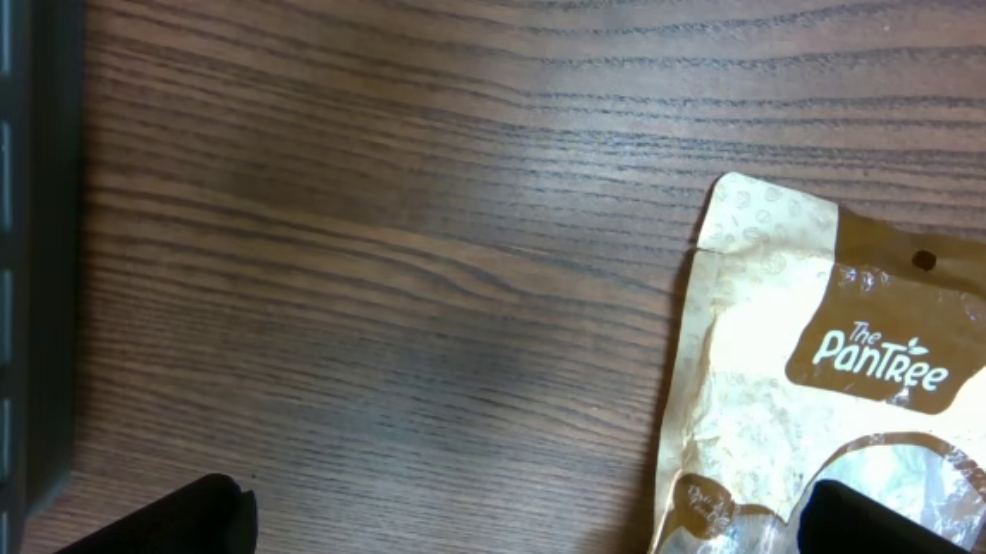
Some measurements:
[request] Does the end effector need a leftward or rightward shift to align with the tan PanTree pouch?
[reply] From what I can see, right.
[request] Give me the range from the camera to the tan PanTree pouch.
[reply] The depth is 19.6 centimeters.
